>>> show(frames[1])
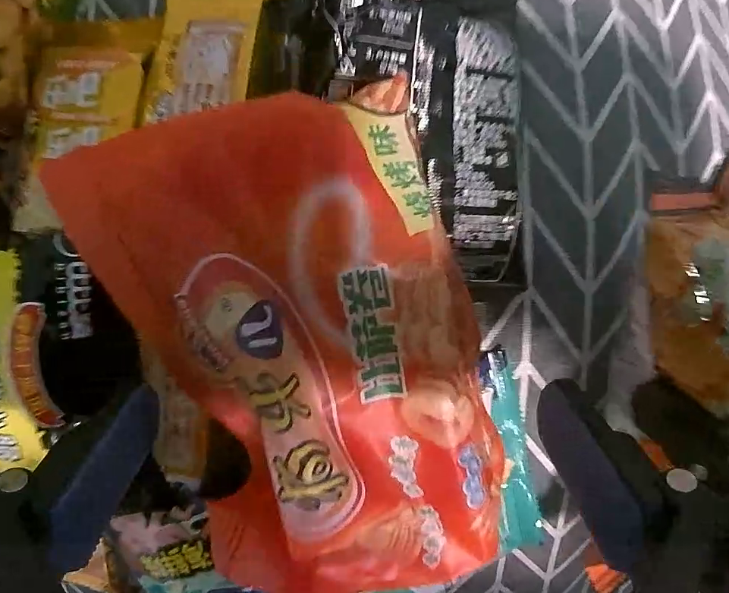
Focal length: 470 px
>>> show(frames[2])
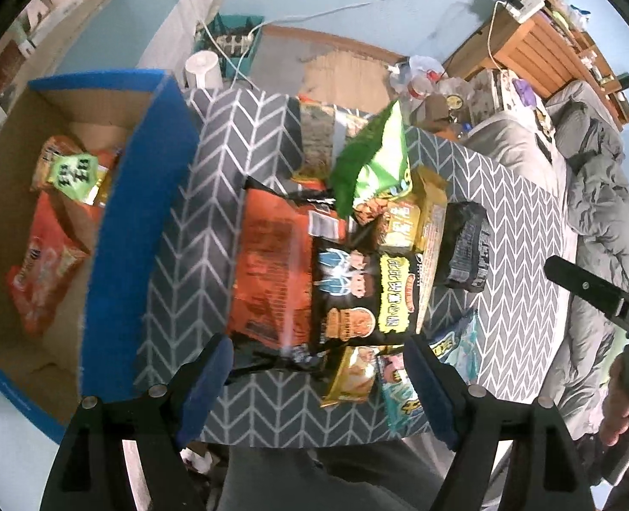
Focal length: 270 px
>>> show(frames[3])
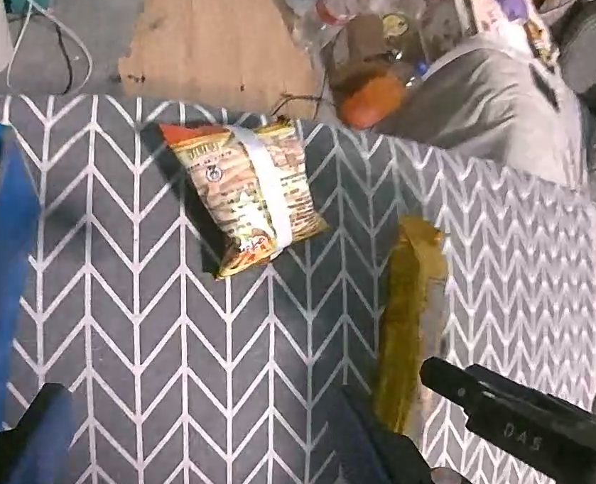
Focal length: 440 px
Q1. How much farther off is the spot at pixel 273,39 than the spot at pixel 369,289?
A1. 855 millimetres

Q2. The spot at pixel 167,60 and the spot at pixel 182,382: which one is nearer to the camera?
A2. the spot at pixel 182,382

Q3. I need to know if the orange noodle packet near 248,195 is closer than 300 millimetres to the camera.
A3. yes

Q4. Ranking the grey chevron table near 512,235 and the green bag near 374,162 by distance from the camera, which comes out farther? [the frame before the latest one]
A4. the grey chevron table

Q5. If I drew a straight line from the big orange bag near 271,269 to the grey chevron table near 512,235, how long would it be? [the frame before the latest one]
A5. 349 millimetres

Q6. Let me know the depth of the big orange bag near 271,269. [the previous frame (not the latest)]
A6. 192 millimetres

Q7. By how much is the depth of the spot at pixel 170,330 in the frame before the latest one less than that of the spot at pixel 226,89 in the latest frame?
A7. 840 millimetres

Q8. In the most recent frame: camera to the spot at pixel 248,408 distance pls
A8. 248 millimetres

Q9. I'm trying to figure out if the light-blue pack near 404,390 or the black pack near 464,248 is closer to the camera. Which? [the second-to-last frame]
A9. the light-blue pack

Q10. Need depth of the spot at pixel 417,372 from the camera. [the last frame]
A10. 275 millimetres

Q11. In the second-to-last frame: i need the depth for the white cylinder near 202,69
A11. 666 millimetres

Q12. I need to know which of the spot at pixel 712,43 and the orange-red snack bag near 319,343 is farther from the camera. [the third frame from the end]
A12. the spot at pixel 712,43

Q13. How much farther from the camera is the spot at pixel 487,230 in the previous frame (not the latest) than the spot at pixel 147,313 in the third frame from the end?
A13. 170 millimetres

